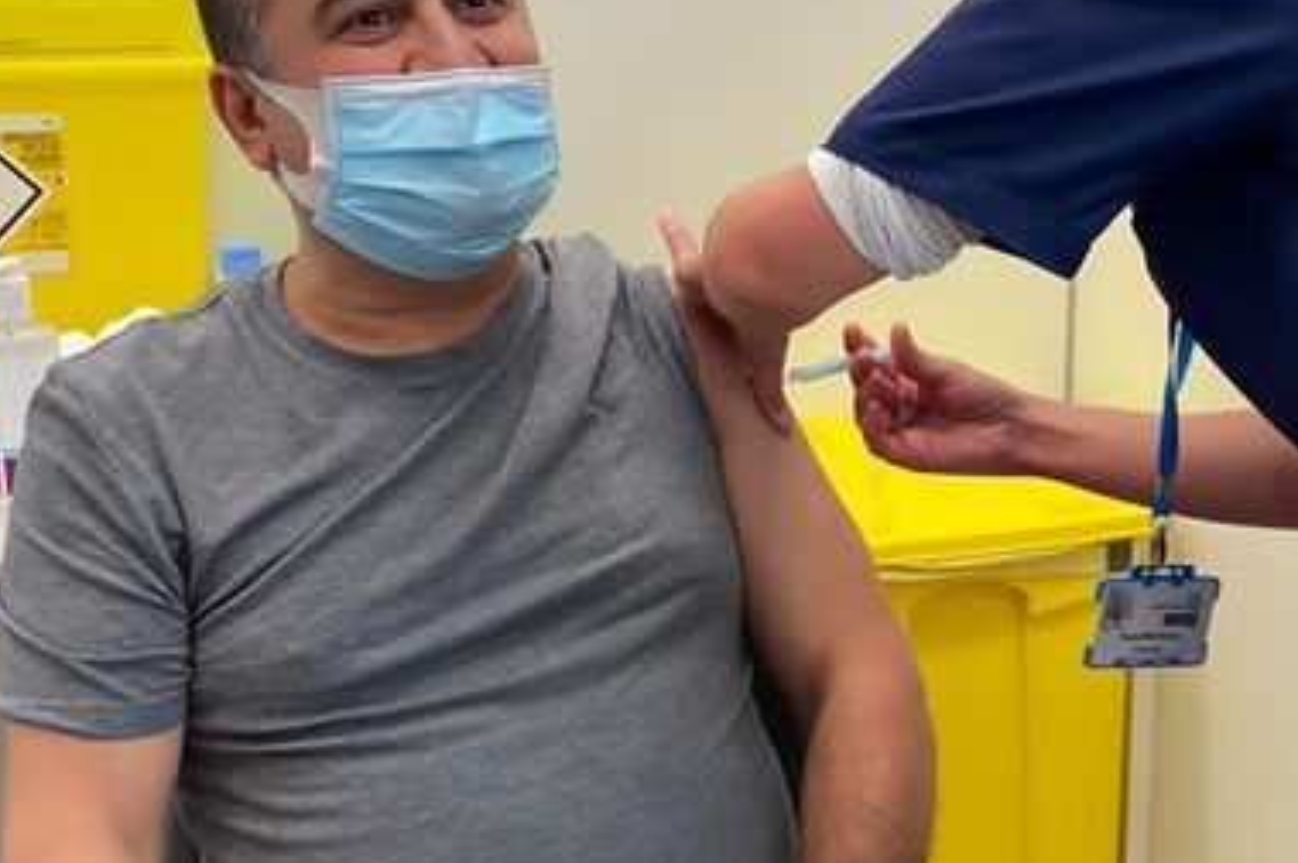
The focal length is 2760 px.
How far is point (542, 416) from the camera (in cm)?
180.3
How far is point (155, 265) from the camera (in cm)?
244.1
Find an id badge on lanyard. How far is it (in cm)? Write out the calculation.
Pixel: (1155, 583)
Edge pixels: (1145, 669), (1183, 323)
Apparent size = sqrt((1183 - 1145)^2 + (669 - 323)^2) = 348 px
True size ≈ 23.8 cm
Depth = focal length * true size / apparent size = 2760 * 23.8 / 348 = 188.8 cm
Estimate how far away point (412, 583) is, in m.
1.742
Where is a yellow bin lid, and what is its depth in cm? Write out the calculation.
Pixel: (960, 508)
Edge pixels: (827, 474), (1145, 532)
Apparent size = sqrt((1145 - 827)^2 + (532 - 474)^2) = 323 px
True size ≈ 28.3 cm
Depth = focal length * true size / apparent size = 2760 * 28.3 / 323 = 241.8 cm
